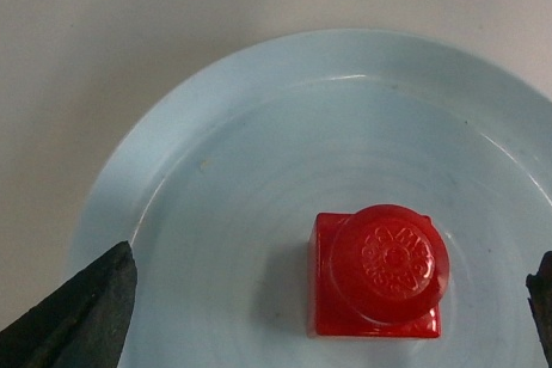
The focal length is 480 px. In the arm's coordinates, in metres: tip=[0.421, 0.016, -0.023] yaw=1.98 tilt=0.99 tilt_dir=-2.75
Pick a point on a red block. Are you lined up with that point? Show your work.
Red block: at (379, 271)
Where the gripper would land if lowered vertically: (329, 267)
Offset right in the image ≈ 0.011 m
Offset up in the image ≈ -0.002 m
Image right, in the arm's axes = (cos(yaw), sin(yaw)) = (cos(1.98), sin(1.98)) = (-0.398, 0.917)
Image up, in the arm's axes = (-sin(yaw), cos(yaw)) = (-0.917, -0.398)
Move = offset right · image right + offset up · image up = 0.011 · (-0.398, 0.917) + (-0.002) · (-0.917, -0.398) = (-0.003, 0.011) m
New position = tip + move = (0.421, 0.016) + (-0.003, 0.011) = (0.418, 0.027) m
Distance to move = √((-0.003)² + 0.011²) = 0.011 m
Lined up (within 0.02 m)? 0.011 < 0.02, so yes
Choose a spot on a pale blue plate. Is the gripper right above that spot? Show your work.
Pale blue plate: at (201, 166)
Where the gripper would land if lowered vertically: (329, 267)
Offset right in the image ≈ -0.040 m
Offset up in the image ≈ 0.044 m
Image right, in the arm's axes = (cos(yaw), sin(yaw)) = (cos(1.98), sin(1.98)) = (-0.398, 0.917)
Image up, in the arm's axes = (-sin(yaw), cos(yaw)) = (-0.917, -0.398)
Move = offset right · image right + offset up · image up = -0.040 · (-0.398, 0.917) + 0.044 · (-0.917, -0.398) = (-0.024, -0.054) m
New position = tip + move = (0.421, 0.016) + (-0.024, -0.054) = (0.397, -0.038) m
Distance to move = √((-0.024)² + (-0.054)²) = 0.059 m
Lined up (within 0.02 m)? 0.059 ≥ 0.02, so no
